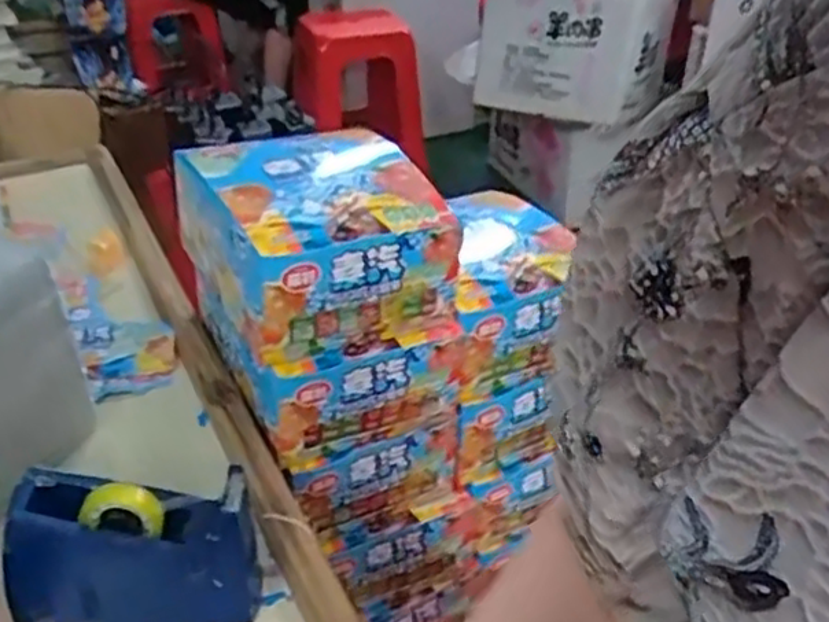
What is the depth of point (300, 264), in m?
0.584
